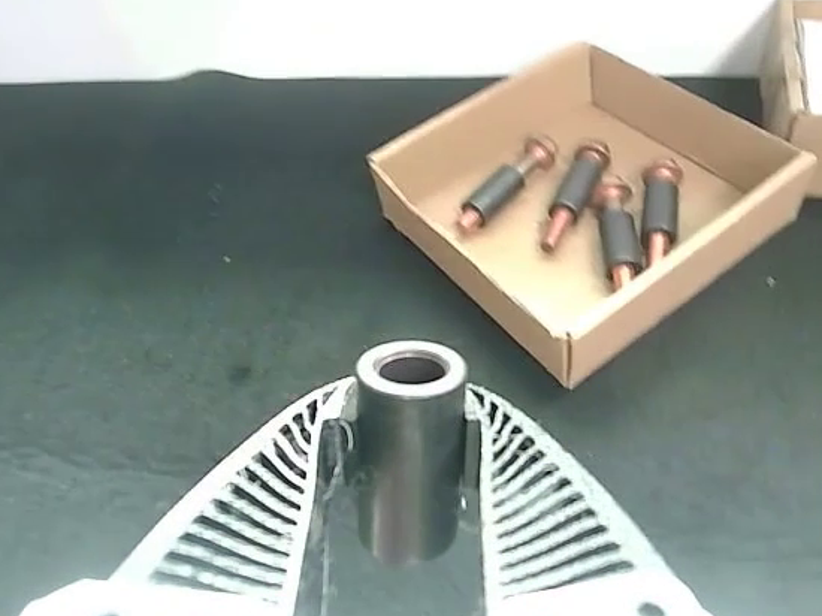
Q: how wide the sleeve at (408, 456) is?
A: 20 millimetres
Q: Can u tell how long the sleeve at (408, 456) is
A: 43 millimetres
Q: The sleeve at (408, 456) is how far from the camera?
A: 119 millimetres
